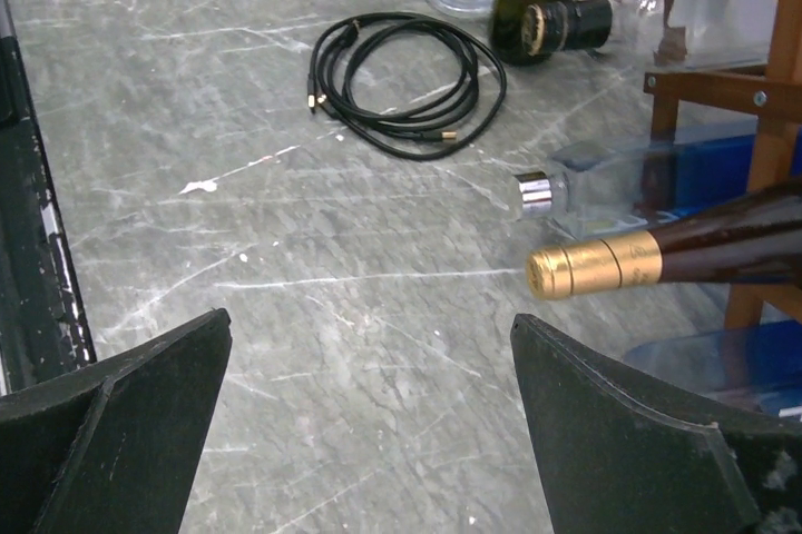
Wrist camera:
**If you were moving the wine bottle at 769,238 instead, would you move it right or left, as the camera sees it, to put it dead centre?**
left

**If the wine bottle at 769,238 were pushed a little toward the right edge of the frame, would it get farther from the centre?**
yes

